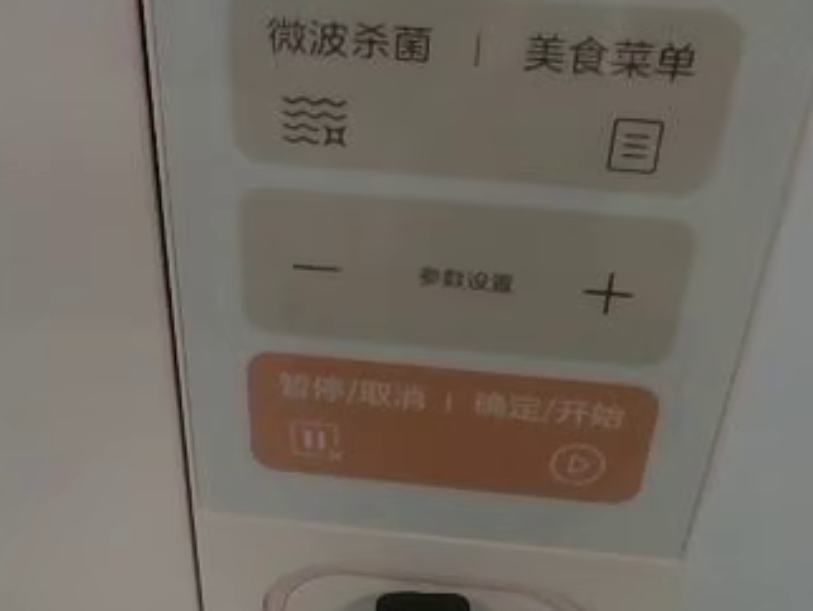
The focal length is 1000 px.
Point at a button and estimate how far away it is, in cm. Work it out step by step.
Location: (501, 281)
Opposite edges: (244, 260), (679, 295)
Span in pixels = sqrt((679 - 244)^2 + (295 - 260)^2) = 436 px
Real span: about 5.7 cm
Distance = focal length * real span / span in pixels = 1000 * 5.7 / 436 = 13.1 cm
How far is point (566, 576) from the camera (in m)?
0.160
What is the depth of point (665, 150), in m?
0.118
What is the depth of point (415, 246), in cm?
12.9
